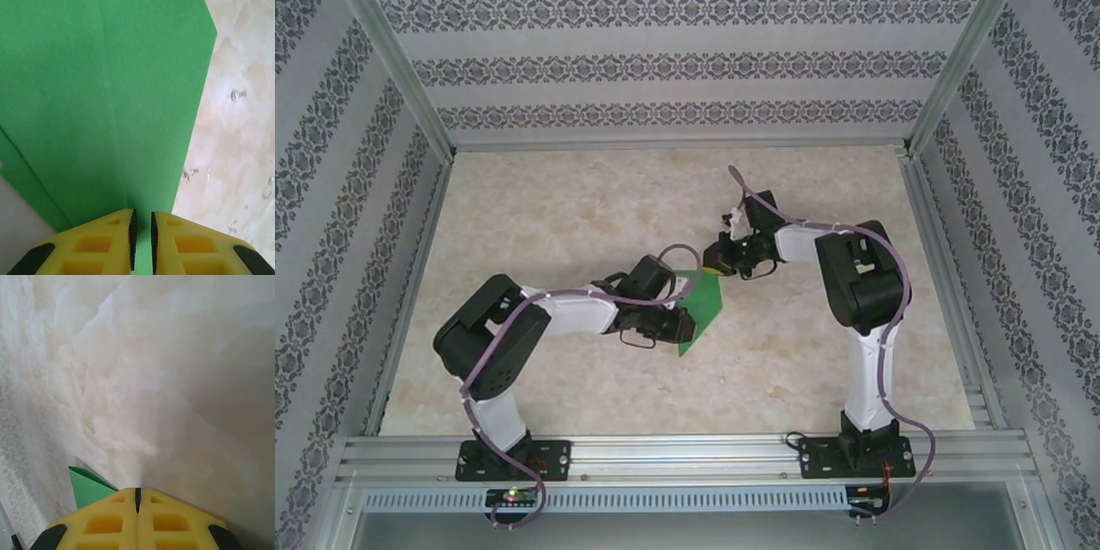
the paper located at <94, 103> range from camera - 0.080 metres
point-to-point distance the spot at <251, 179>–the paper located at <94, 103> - 0.113 metres
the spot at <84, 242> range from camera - 0.071 metres
